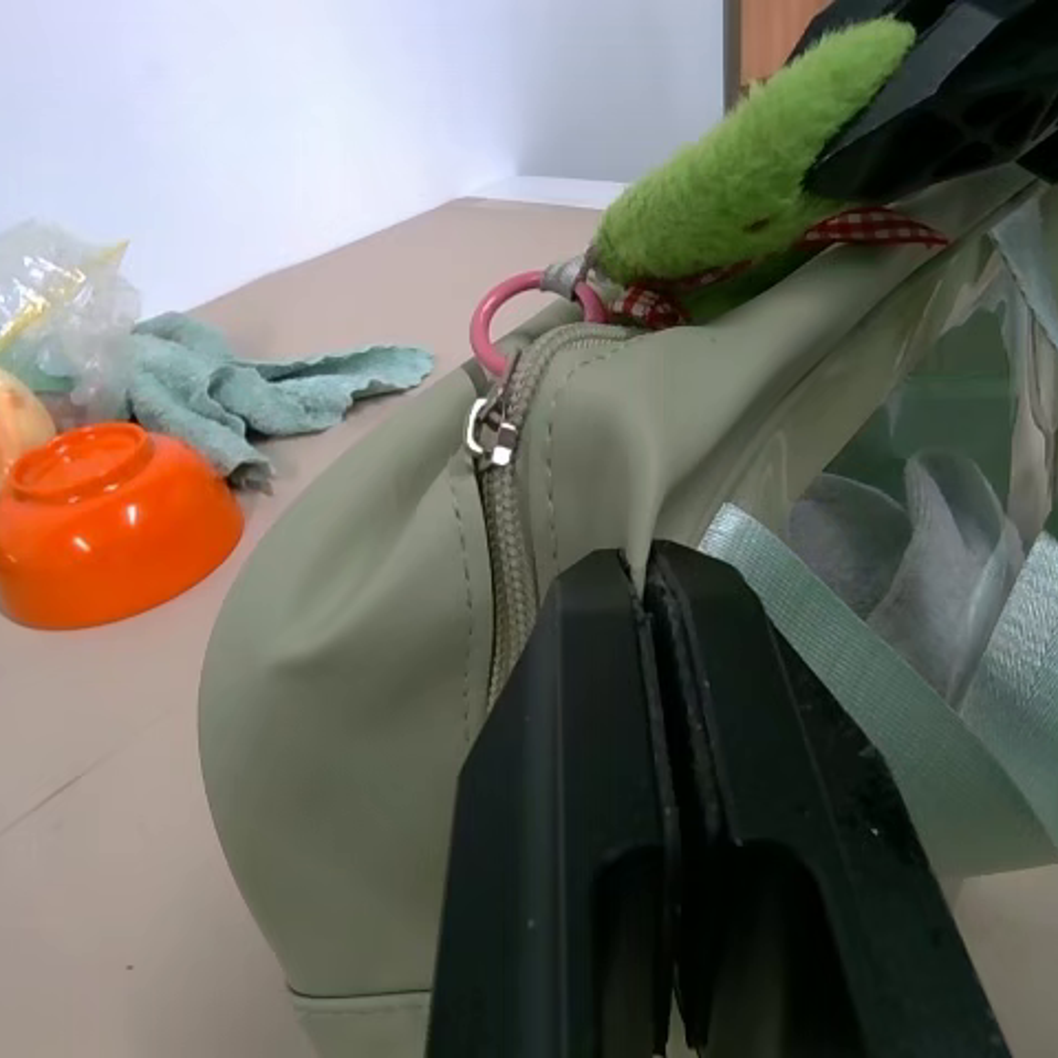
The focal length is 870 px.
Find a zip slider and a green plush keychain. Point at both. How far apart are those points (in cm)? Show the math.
Zip slider: at (492, 439), depth ≈ 11.4 cm
Green plush keychain: at (726, 203), depth ≈ 12.4 cm
Offset across the image ≈ 4.7 cm
Depth offset = 12.4 - 11.4 = 1.0 cm
Distance = sqrt(offset across the image^2 + depth offset^2) = sqrt(4.7^2 + 1.0^2) = 4.8 cm
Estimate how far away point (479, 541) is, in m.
0.111
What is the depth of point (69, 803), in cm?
26.4
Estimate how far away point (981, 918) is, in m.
0.189
